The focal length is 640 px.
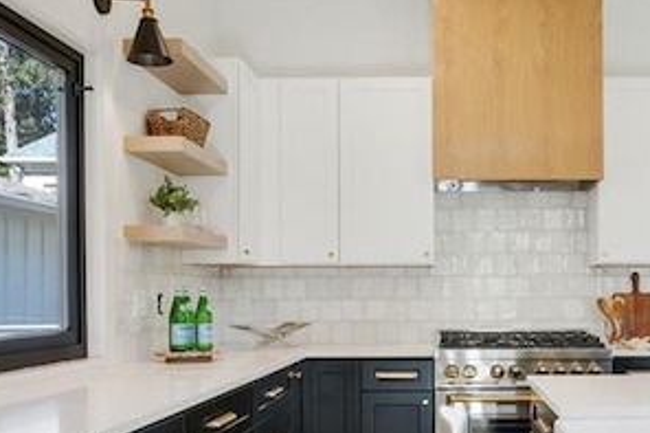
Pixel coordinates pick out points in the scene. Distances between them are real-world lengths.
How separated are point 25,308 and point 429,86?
7.28 ft

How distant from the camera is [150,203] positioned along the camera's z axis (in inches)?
127

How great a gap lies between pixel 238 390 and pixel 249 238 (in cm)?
134

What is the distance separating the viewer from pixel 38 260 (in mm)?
2532

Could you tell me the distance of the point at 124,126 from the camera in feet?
9.87

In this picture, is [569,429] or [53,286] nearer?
[569,429]

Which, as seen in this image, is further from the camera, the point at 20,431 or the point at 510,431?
the point at 510,431

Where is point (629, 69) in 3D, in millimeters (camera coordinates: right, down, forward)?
(1824, -885, 3666)

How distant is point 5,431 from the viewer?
1.46 m

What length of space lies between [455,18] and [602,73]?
0.84m

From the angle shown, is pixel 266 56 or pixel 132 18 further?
pixel 266 56

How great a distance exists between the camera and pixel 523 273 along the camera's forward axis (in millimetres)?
3657

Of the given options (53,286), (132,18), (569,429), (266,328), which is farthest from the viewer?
(266,328)

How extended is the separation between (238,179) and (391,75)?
3.72ft

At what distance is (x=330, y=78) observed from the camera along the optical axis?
12.6ft

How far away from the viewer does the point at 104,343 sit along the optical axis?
271 centimetres

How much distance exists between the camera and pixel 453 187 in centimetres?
362

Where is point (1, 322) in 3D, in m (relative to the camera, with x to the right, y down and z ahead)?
(-1.01, 0.35, 2.26)

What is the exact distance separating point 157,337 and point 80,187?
0.82m

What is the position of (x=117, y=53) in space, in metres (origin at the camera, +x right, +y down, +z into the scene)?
(-0.82, -0.66, 2.96)

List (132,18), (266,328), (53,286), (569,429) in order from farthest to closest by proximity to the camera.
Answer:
1. (266,328)
2. (132,18)
3. (53,286)
4. (569,429)

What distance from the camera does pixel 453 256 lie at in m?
3.74

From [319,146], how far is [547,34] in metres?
1.36
